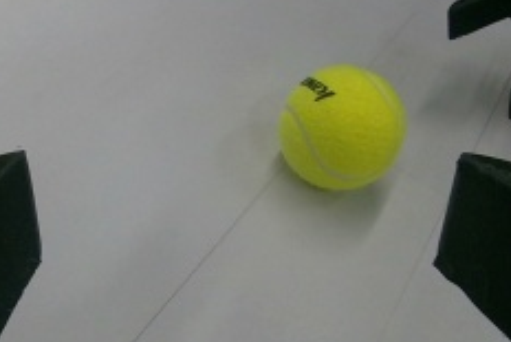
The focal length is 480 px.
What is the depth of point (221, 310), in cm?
22.6
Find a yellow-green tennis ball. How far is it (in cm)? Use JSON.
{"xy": [344, 118], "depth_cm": 23.2}
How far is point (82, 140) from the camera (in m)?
0.274
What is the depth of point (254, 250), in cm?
24.9
